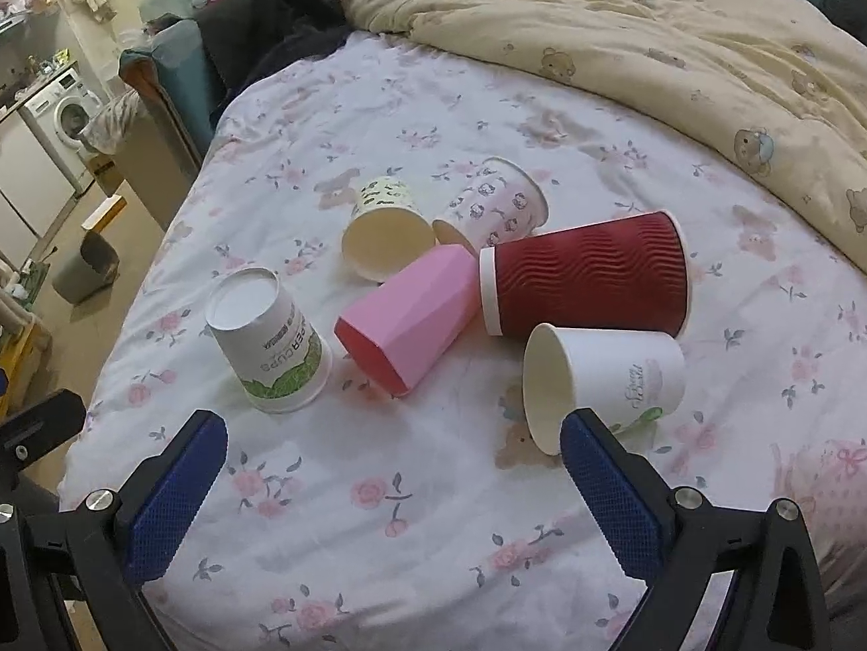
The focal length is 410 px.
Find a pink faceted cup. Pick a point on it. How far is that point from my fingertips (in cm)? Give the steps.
Where the fingertips would meet: at (396, 410), depth ≈ 12.9 cm
Pink faceted cup: at (410, 314), depth ≈ 23.9 cm
Ahead = object depth - fingertip depth = 23.9 - 12.9 = 11.0 cm
Right of the fingertips ≈ 0.9 cm
Down from the fingertips ≈ -2.6 cm
Total distance = √(ahead² + right² + down²) = √(11.0² + 0.9² + (-2.6)²) = 11.3 cm
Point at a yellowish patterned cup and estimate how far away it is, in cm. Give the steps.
Pixel: (387, 228)
Edges: (342, 254), (414, 206)
Apparent size = √((414 - 342)² + (254 - 206)²) = 87 px
Physical size ≈ 6.7 cm
Depth = focal length × physical size / apparent size = 410 × 6.7 / 87 = 31.6 cm
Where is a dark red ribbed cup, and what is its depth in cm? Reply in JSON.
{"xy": [592, 274], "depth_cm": 21.5}
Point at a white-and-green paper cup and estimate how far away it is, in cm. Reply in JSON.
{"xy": [271, 341], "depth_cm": 23.4}
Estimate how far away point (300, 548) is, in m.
0.201
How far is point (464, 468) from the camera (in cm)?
22.2
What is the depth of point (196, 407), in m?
0.279
